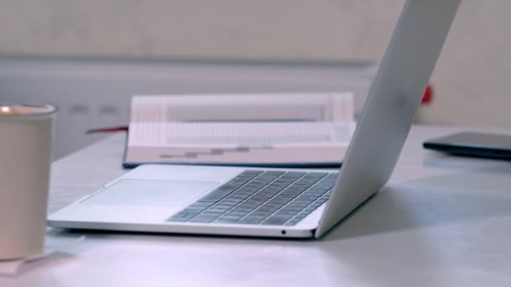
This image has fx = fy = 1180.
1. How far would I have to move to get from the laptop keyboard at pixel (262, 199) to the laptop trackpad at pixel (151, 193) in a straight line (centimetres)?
~9.1 cm
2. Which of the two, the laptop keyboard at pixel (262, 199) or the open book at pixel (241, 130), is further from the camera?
the open book
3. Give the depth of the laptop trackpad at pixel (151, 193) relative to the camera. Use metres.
~0.937 m
